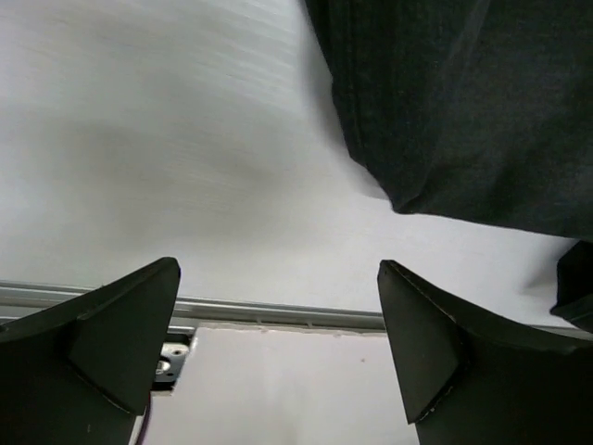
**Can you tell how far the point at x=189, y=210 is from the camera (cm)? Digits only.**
23

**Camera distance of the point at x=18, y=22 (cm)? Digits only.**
15

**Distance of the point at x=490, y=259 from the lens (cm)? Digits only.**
33

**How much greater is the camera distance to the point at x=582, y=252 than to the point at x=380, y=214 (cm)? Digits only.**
7

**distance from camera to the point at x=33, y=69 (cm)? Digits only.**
16

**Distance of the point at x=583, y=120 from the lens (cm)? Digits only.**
21

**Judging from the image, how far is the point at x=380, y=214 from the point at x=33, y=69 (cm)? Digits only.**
22

